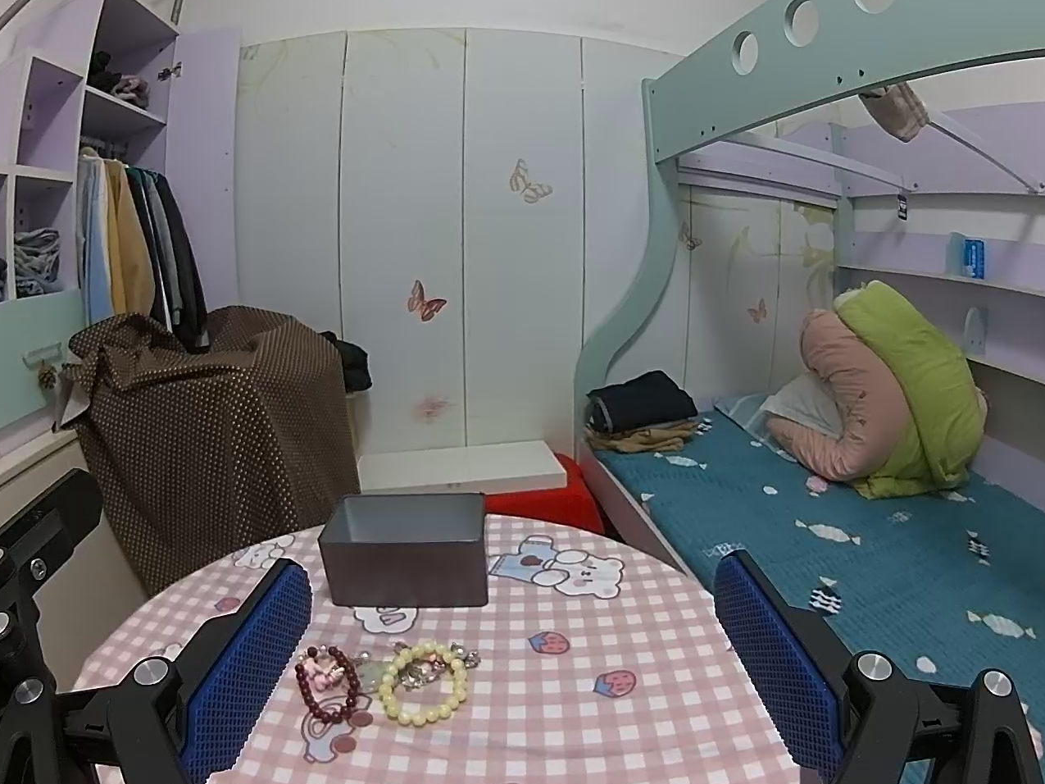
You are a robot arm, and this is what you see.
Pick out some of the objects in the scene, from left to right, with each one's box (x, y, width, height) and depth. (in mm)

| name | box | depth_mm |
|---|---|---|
| brown dotted cloth | [66, 307, 293, 287] | 863 |
| dark gray box | [319, 494, 169, 114] | 408 |
| folded black clothes | [320, 331, 52, 63] | 1491 |
| yellow bead bracelet | [377, 641, 91, 86] | 301 |
| red stool | [485, 454, 120, 81] | 1487 |
| folded black clothes | [587, 371, 110, 64] | 1551 |
| pink pillow | [767, 311, 144, 170] | 1104 |
| green blanket | [837, 281, 147, 218] | 1009 |

